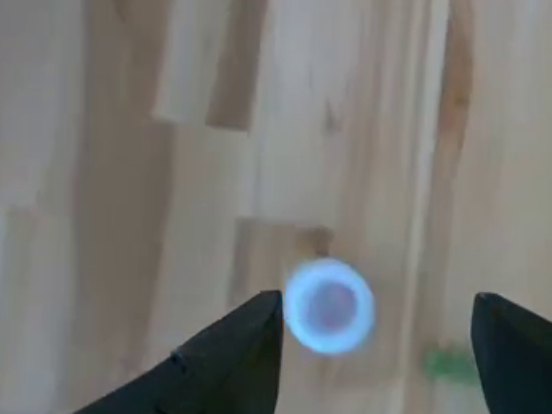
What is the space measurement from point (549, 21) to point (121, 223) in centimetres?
23.1

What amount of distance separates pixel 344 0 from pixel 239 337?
0.696 feet

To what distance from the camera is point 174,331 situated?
9.48 inches

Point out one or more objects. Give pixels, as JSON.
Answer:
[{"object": "upright white-capped bottle", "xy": [329, 304]}]

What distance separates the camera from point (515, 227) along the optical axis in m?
0.244

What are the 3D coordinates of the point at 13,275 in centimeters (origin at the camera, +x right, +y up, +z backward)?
(-11.4, -3.0, -24.3)

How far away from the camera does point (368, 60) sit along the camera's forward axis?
0.250 m

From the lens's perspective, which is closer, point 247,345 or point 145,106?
point 247,345

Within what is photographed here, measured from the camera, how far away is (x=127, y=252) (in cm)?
24.3

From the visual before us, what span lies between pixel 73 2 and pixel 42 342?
15.4 cm

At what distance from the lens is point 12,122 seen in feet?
0.812

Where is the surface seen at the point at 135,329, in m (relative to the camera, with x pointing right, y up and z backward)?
(-0.062, -0.055, -0.241)

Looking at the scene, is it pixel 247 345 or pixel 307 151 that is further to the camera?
pixel 307 151

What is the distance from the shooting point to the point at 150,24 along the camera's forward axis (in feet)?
0.823

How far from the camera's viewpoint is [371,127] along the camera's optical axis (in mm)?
248

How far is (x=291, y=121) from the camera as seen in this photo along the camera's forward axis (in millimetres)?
248

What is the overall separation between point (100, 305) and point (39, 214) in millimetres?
49
